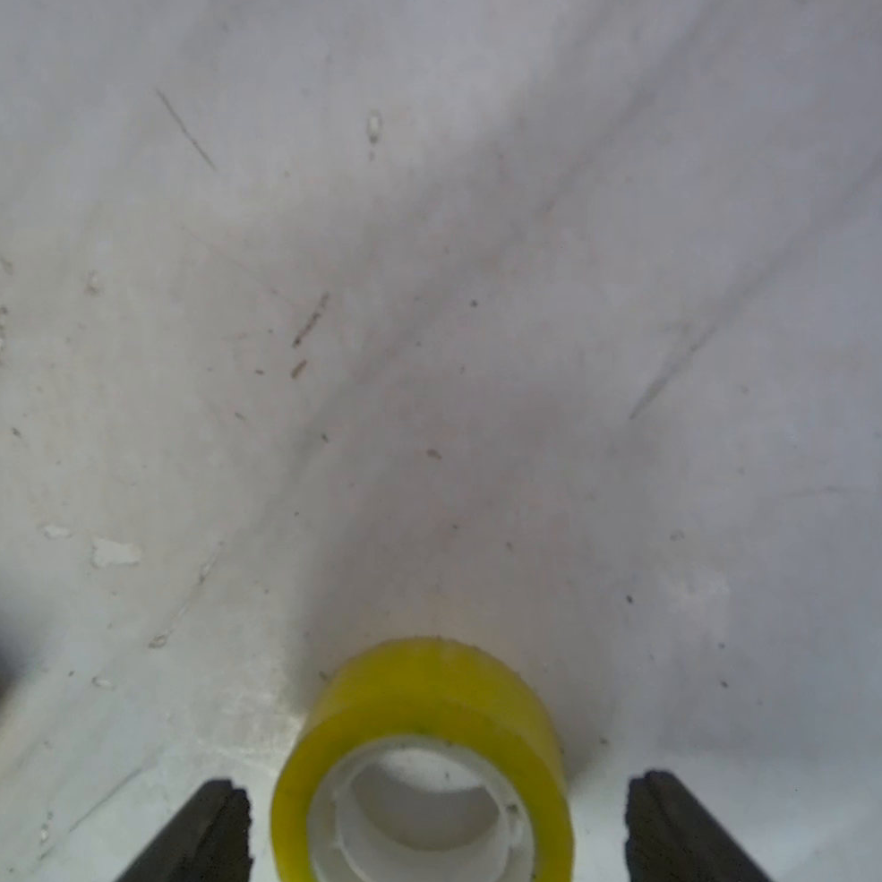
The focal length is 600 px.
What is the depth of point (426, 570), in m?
0.105
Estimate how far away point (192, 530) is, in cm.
10.8
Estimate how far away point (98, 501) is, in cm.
10.8
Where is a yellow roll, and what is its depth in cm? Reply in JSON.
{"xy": [421, 829], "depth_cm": 11.1}
